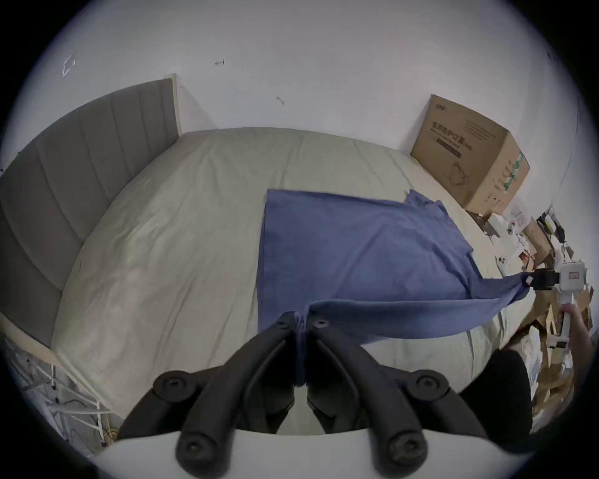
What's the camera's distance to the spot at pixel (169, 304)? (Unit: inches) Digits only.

8.9

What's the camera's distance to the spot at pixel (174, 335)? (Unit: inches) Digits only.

7.8

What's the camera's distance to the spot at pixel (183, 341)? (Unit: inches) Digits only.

7.7

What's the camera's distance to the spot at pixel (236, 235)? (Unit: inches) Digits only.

13.2

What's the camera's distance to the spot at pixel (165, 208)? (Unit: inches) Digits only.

14.2

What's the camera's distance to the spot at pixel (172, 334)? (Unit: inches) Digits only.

7.8

